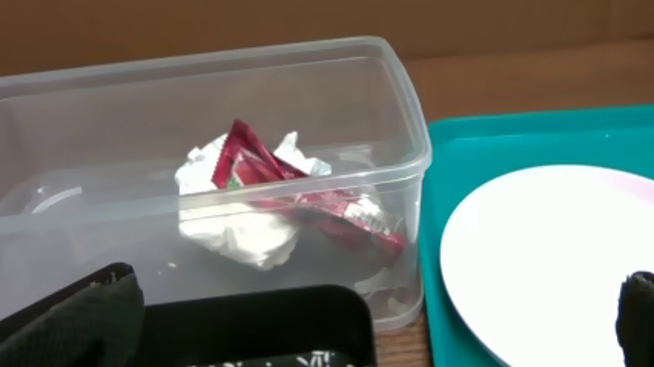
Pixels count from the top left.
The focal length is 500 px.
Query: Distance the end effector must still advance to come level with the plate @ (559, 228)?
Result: About 19.7 centimetres
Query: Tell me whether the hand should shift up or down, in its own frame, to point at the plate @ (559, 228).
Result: Down
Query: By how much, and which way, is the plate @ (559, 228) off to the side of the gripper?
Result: Right by 12.0 centimetres
